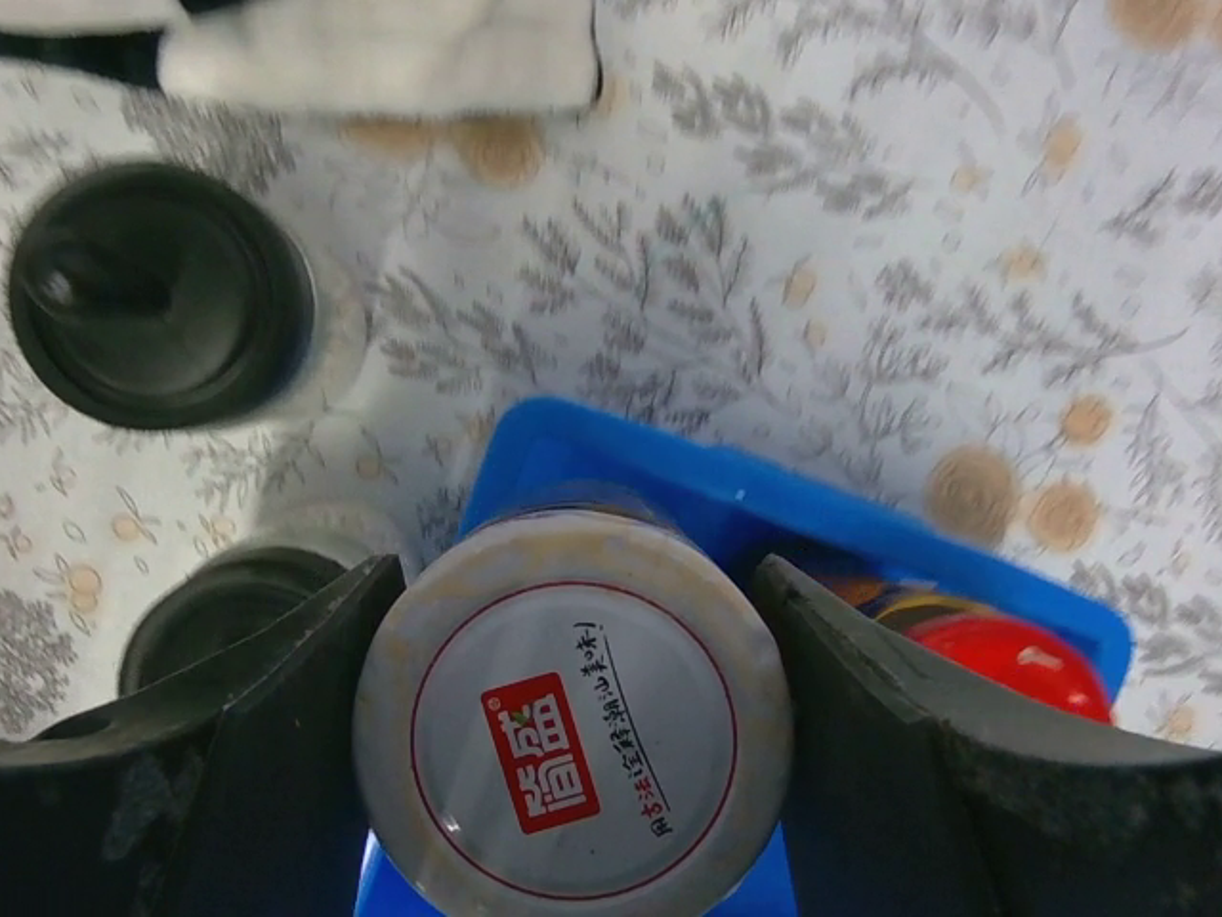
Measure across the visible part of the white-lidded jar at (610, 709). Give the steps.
True size ≈ 5.5 cm
Endpoints: (356, 709), (789, 709)
Size in the image = 789 - 356 = 433 px
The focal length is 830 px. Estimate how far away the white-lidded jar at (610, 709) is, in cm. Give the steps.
Distance from the camera = focal length · true size / size in the image = 830 · 5.5 / 433 = 10.5 cm
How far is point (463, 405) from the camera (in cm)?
29.9
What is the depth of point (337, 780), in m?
0.104
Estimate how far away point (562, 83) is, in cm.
27.4
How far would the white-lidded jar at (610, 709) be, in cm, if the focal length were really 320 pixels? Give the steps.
Distance from the camera = focal length · true size / size in the image = 320 · 5.5 / 433 = 4.1 cm
